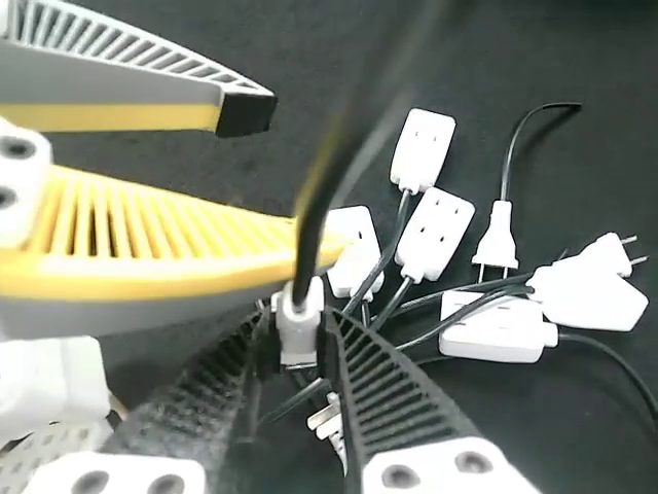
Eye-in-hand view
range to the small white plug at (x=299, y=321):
12 cm
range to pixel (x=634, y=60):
32 cm
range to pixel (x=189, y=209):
9 cm
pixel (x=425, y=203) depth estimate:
26 cm
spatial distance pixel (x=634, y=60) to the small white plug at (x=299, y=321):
33 cm
